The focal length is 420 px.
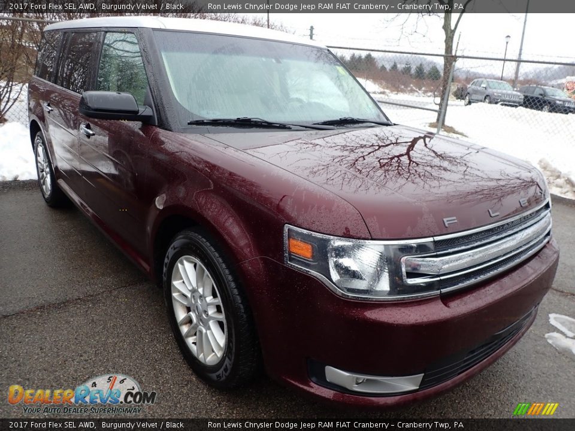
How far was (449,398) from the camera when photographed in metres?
2.22

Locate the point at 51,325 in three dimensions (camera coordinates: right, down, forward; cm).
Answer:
(-149, 70, 265)

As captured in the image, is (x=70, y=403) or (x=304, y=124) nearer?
(x=70, y=403)

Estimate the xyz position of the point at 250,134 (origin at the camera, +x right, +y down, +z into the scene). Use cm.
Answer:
(-20, -45, 232)

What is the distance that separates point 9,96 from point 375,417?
7565mm

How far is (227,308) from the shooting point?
6.14ft

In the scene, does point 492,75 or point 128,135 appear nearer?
point 128,135

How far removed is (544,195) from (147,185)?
2.18 meters

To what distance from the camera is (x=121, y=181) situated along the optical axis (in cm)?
268

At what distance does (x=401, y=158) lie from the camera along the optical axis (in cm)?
209

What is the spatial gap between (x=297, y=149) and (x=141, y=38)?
1.31m

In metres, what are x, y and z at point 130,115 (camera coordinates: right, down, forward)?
(-0.87, -0.55, 2.33)

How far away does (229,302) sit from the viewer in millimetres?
1850

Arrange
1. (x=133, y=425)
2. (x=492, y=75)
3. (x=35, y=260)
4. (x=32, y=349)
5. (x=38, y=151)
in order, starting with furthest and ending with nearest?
(x=492, y=75) → (x=38, y=151) → (x=35, y=260) → (x=32, y=349) → (x=133, y=425)

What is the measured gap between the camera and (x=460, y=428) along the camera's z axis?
6.70 ft

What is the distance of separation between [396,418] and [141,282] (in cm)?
209

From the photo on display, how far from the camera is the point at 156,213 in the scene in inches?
91.0

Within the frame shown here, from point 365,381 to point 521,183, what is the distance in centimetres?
125

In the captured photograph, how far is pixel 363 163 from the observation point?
6.46ft

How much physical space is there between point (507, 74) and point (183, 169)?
9.91 m

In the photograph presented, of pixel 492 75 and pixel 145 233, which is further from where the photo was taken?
pixel 492 75

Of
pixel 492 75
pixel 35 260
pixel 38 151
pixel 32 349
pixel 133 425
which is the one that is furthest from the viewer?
pixel 492 75

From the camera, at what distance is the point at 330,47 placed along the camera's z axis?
7.63 m
